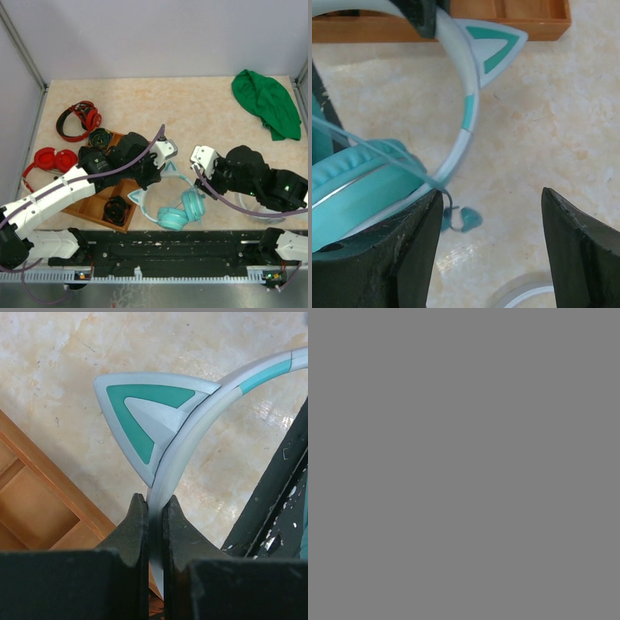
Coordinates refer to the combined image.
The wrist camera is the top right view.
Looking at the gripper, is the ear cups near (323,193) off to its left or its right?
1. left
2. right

1

